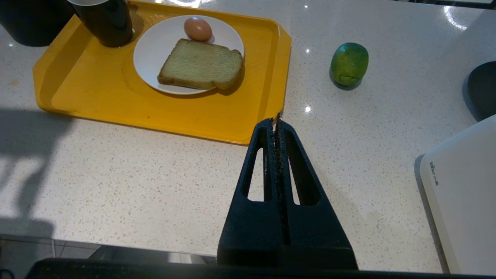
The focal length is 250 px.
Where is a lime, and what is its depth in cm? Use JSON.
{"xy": [350, 58], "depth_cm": 41.6}
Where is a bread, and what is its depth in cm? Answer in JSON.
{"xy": [202, 66], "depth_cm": 43.0}
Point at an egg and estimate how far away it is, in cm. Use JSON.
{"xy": [197, 27], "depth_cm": 46.2}
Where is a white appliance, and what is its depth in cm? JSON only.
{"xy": [458, 163], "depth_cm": 30.0}
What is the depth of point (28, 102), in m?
0.410
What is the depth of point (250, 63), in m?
0.479
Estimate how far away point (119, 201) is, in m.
0.351
